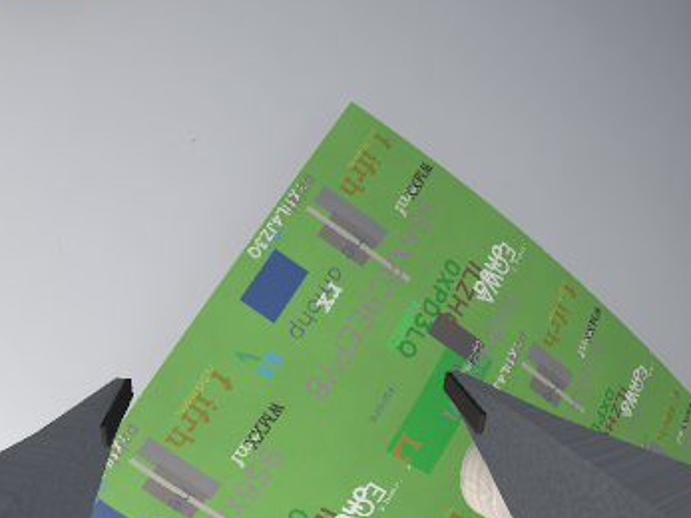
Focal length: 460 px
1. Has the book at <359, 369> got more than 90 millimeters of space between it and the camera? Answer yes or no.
Yes
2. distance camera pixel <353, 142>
151 millimeters
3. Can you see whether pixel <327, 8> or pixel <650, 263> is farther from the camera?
Pixel <650, 263>
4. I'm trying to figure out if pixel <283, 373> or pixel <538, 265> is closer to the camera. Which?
Pixel <283, 373>
